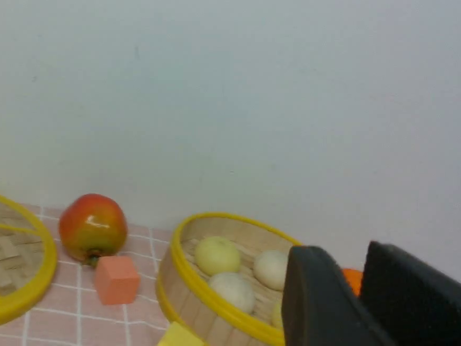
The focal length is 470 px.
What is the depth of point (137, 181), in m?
0.622
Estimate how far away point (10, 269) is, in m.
0.450
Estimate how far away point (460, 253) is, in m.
0.785
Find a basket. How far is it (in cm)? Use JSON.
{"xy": [189, 283], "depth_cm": 47.6}
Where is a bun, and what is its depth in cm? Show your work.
Position in the image: (216, 255)
Opposite edges: (194, 259), (239, 251)
Apparent size = sqrt((239 - 194)^2 + (259 - 251)^2) = 46 px
Physical size ≈ 5.3 cm
Distance from the camera = focal length * physical size / apparent size = 470 * 5.3 / 46 = 54.2 cm
